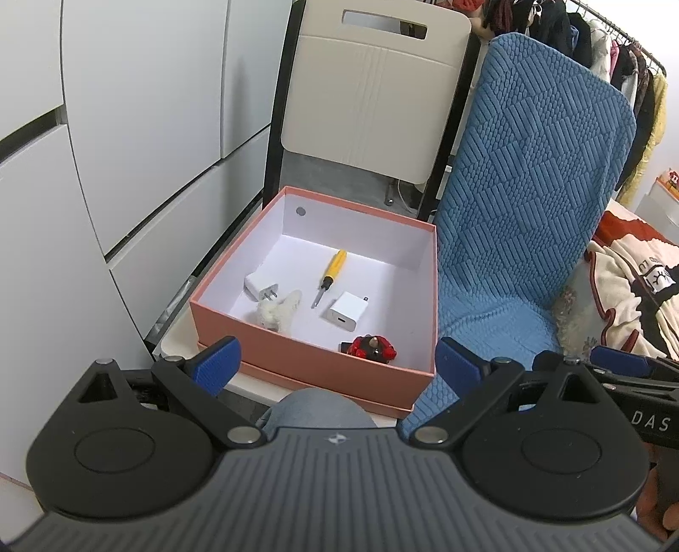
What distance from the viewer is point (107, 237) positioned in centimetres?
37.7

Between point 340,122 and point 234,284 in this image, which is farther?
point 340,122

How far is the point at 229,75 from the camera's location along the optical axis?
1.776 feet

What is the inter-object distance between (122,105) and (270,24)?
0.473 m

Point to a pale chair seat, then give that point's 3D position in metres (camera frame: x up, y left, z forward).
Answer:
(178, 340), at (-0.117, 0.249, 0.444)

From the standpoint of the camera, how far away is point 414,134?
20.80 inches

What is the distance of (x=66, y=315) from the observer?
0.312 m

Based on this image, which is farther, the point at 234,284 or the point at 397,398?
the point at 234,284

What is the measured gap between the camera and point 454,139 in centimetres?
50.9

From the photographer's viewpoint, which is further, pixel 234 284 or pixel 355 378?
pixel 234 284

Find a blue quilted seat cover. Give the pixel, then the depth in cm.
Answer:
[531,204], 53.3 cm

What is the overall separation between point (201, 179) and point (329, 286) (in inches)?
13.71

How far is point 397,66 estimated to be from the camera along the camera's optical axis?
1.538 feet

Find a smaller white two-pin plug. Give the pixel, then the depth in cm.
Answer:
(259, 288), 51.9 cm

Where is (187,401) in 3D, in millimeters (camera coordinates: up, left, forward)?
(-35, 39, 70)

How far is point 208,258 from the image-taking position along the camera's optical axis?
760 millimetres

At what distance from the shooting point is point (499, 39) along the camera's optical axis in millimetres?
382

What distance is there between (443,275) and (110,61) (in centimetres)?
69.6

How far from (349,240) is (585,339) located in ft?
1.802

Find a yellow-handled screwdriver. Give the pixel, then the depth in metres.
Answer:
[330,276], 0.584 metres

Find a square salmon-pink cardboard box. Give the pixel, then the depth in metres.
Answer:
[314,361], 0.360 metres

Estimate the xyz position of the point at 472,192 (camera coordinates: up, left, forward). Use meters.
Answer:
(0.135, -0.249, 0.547)

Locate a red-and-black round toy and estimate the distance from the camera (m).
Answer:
[372,348], 0.396 m
